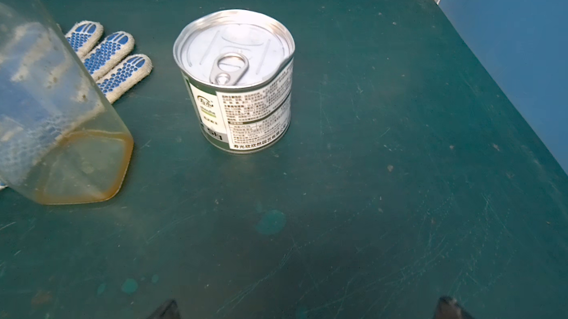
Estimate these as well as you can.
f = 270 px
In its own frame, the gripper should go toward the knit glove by sixteen centimetres left and five centimetres up.
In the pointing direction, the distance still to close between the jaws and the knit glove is eighteen centimetres.
